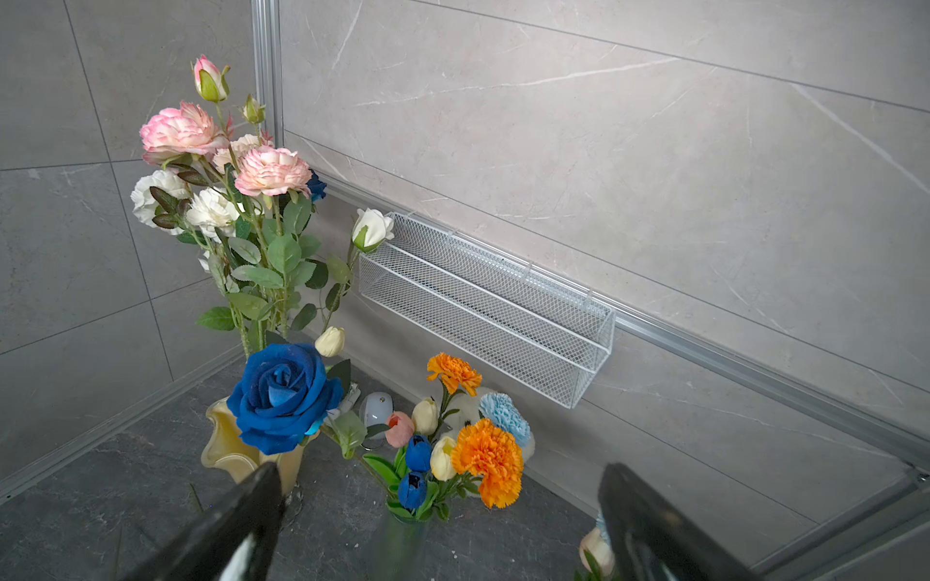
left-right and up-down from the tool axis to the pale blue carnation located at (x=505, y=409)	6.7 cm right, 20.6 cm down
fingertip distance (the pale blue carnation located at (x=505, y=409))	31.5 cm
